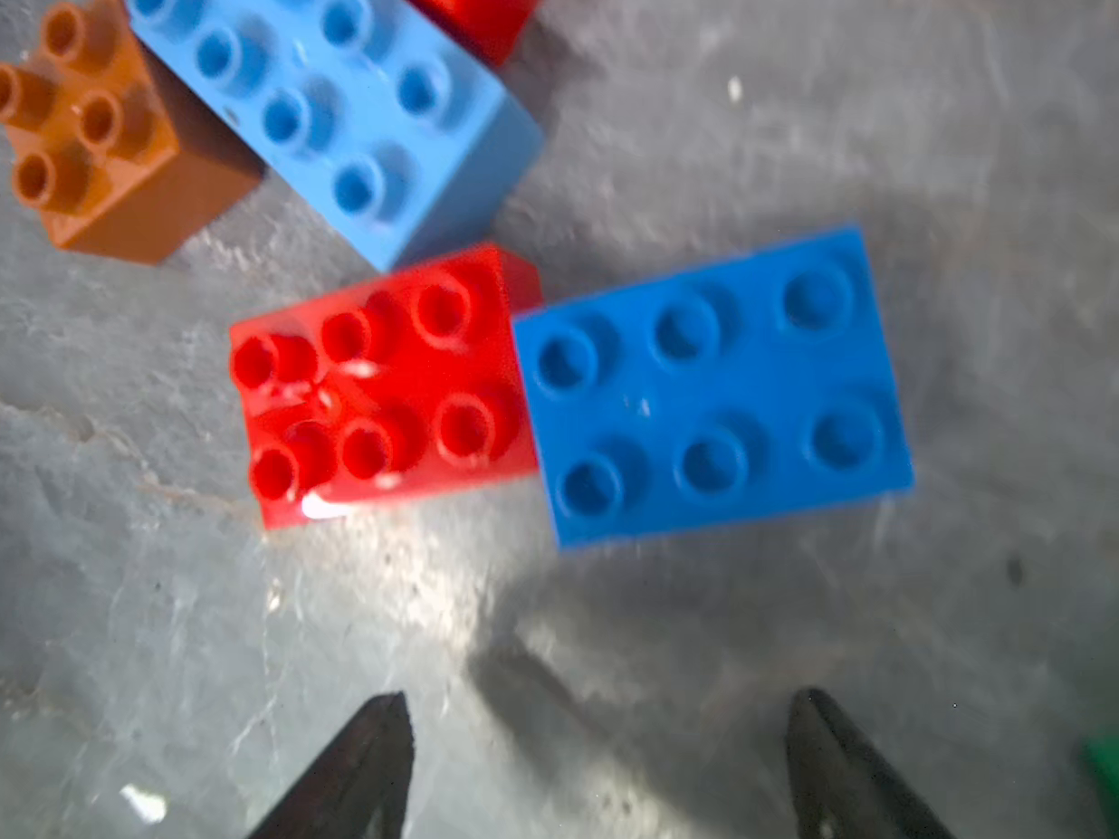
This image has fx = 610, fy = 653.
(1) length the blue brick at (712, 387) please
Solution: I'd put the blue brick at (712, 387) at 4.8 centimeters.
